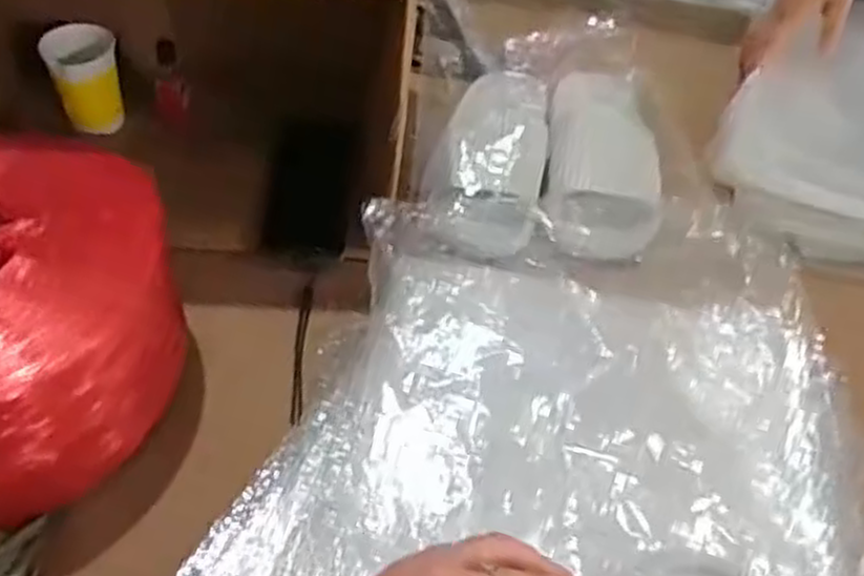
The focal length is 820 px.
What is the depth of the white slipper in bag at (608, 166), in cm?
79.5
